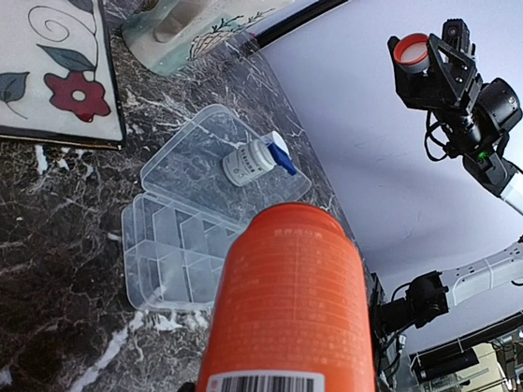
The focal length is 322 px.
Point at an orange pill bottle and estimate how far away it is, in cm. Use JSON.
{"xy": [292, 317], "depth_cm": 7.6}
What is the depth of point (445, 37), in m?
0.342
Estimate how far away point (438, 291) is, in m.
0.541
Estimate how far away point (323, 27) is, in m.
0.773
